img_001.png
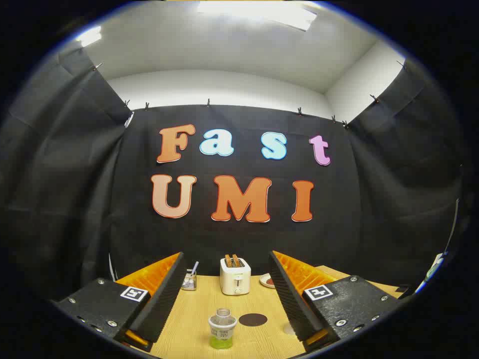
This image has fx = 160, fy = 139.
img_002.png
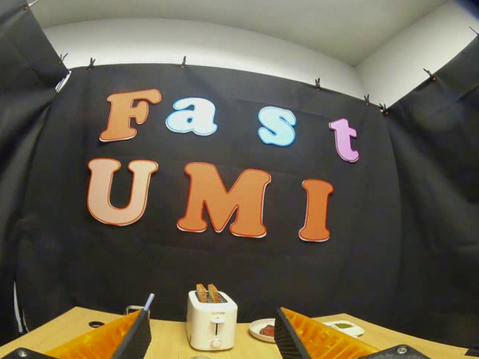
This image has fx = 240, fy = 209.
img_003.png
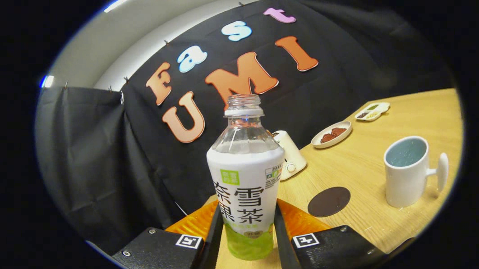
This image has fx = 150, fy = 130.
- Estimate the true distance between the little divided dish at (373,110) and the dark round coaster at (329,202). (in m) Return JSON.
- {"result_m": 0.451}
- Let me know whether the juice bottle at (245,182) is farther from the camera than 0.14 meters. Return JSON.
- {"result": false}
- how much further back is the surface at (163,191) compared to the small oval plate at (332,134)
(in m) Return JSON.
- {"result_m": 0.328}
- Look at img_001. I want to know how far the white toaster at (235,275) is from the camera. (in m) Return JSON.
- {"result_m": 0.518}
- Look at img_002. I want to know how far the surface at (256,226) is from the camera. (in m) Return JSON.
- {"result_m": 0.871}
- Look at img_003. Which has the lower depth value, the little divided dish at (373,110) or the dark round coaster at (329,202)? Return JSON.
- {"result": "dark round coaster"}
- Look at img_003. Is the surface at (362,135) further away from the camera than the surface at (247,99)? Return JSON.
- {"result": true}
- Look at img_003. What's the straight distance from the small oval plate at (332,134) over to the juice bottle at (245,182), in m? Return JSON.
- {"result_m": 0.482}
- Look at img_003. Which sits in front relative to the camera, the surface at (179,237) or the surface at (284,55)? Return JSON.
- {"result": "surface at (179,237)"}
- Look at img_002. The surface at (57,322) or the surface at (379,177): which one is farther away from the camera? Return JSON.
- {"result": "surface at (379,177)"}
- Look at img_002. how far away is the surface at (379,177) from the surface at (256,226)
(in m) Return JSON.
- {"result_m": 0.772}
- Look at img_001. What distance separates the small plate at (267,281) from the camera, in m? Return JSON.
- {"result_m": 0.590}
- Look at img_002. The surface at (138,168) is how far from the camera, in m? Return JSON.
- {"result_m": 0.861}
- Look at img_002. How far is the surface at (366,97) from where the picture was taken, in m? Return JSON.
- {"result_m": 1.459}
